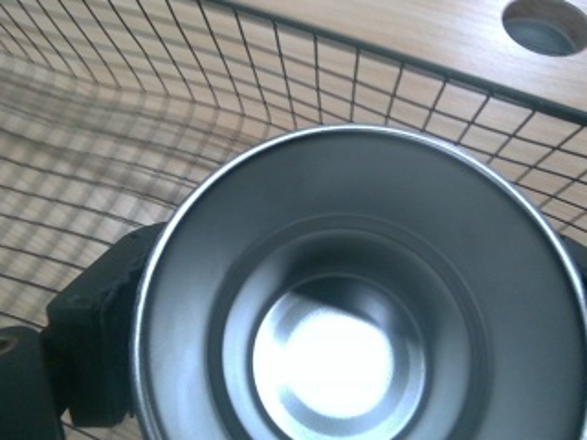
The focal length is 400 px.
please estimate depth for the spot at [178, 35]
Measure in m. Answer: I'd say 0.222 m.
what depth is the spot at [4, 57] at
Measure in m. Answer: 0.218 m or so.
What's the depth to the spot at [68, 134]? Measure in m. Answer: Somewhere near 0.196 m.
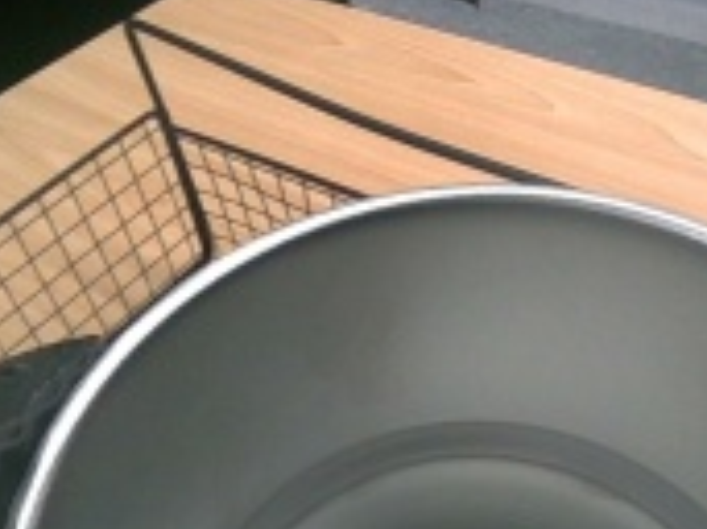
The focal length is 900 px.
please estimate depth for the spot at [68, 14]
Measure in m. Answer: I'd say 1.347 m.
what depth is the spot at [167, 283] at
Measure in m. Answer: 0.391 m or so.
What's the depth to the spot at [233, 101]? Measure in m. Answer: Somewhere near 0.513 m.
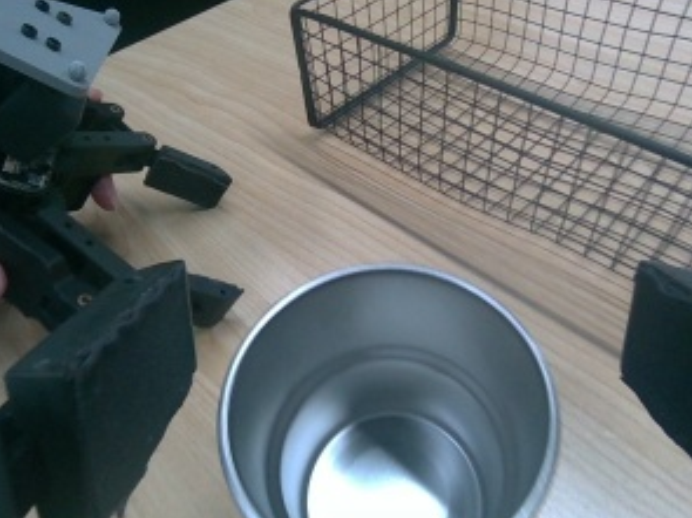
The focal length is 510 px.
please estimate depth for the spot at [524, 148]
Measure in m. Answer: I'd say 0.299 m.
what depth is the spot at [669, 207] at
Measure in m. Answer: 0.255 m or so.
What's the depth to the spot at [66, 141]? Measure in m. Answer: Somewhere near 0.220 m.
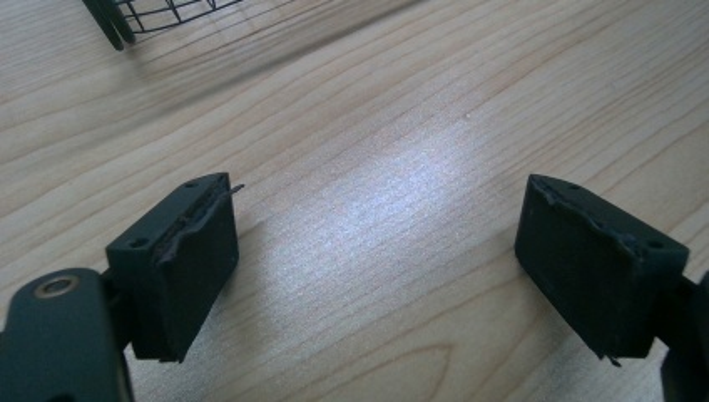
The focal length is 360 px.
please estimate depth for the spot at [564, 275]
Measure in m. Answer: I'd say 0.077 m.
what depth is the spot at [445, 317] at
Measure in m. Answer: 0.096 m or so.
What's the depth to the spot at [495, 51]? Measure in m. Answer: Somewhere near 0.135 m.
